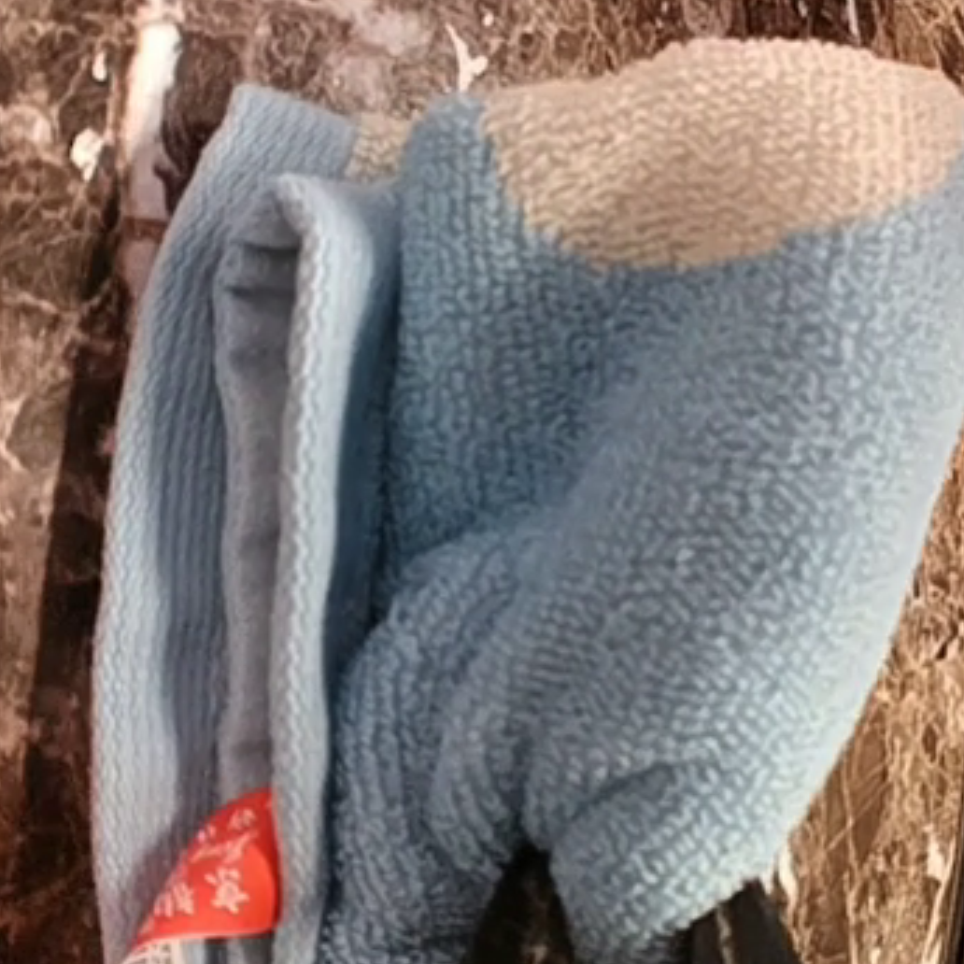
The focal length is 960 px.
[request] Is the gripper pointing at the medium blue spotted towel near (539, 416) tightly enough, meaning within 30 millimeters? (Y/N)
[reply] N.
[request] What depth does the camera see the medium blue spotted towel at?
[reply] Approx. 86 millimeters.
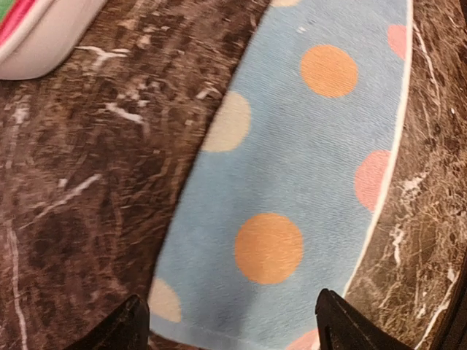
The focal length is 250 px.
[request] What depth does the camera see the spotted towel near (279, 208) at?
[reply] Approx. 157 millimeters.
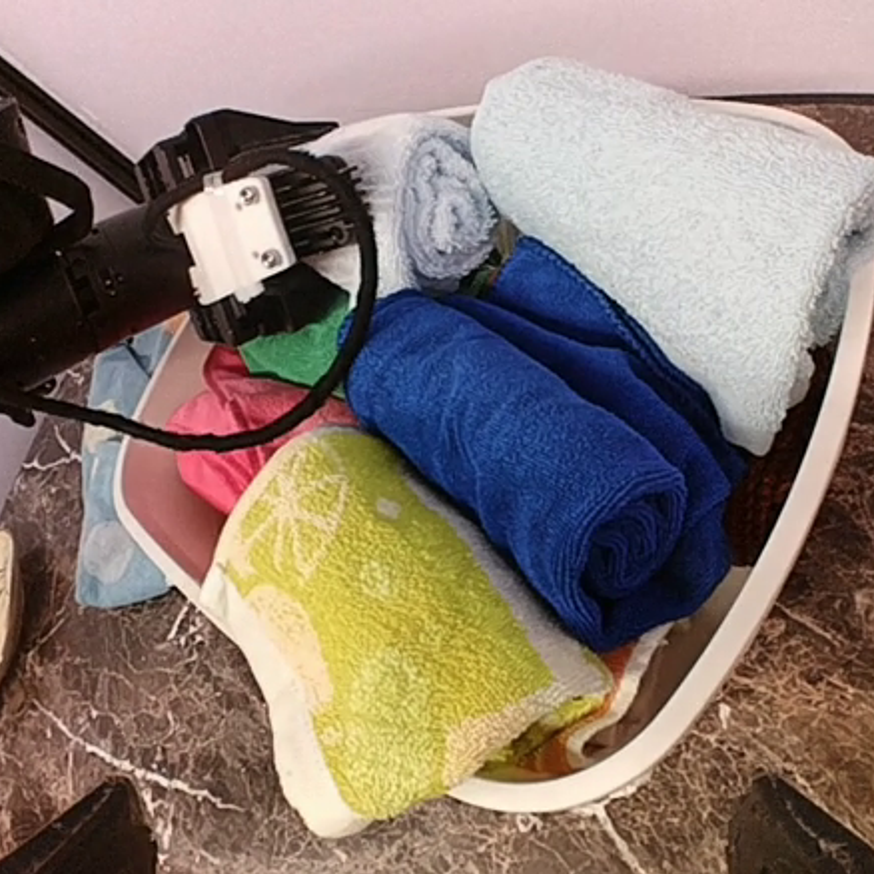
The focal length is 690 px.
[request] What depth does the camera see the cloth near (424, 190) at?
[reply] Approx. 237 millimeters.
